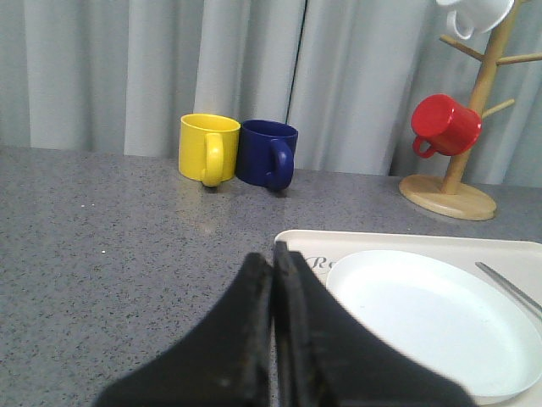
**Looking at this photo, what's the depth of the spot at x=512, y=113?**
73.8cm

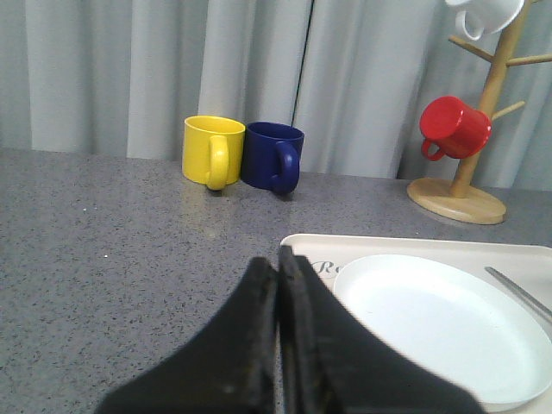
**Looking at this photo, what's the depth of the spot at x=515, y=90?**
72.2cm

